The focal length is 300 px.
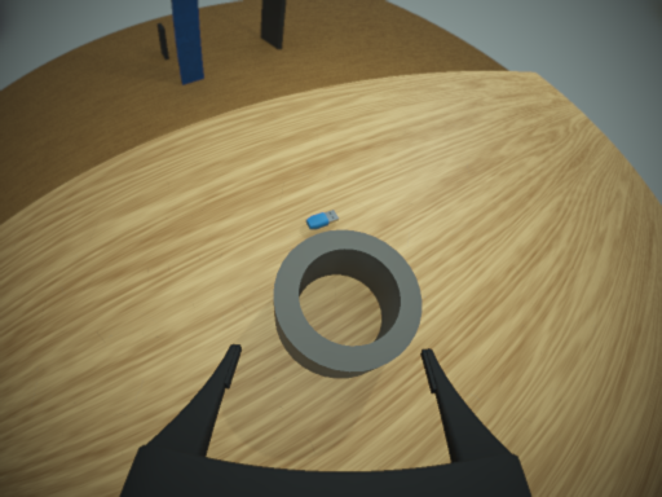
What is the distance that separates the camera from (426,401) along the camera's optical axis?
0.225 meters

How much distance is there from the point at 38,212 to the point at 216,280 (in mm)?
277

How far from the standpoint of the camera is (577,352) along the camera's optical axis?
0.874 feet

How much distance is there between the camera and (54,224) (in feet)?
0.803

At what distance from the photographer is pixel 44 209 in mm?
251

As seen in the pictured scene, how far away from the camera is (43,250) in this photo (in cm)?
22.7

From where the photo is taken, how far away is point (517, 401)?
231mm

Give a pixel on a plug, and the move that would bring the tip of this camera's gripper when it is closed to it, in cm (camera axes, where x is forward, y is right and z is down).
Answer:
[321, 220], offset (14.5, -1.0, -8.0)

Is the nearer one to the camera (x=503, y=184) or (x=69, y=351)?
(x=69, y=351)

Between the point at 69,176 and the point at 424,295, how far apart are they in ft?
6.584

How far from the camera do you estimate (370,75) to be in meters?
2.234

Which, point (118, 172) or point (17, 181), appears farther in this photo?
point (17, 181)

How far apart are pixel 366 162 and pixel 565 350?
1.118ft

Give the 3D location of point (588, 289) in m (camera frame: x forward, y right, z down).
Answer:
(0.320, 0.377, 0.060)

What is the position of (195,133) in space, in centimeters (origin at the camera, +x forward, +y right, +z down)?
(34.3, -17.6, -14.9)

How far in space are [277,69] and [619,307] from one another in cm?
250.2

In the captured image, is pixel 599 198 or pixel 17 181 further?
pixel 17 181

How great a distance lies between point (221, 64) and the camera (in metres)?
2.050
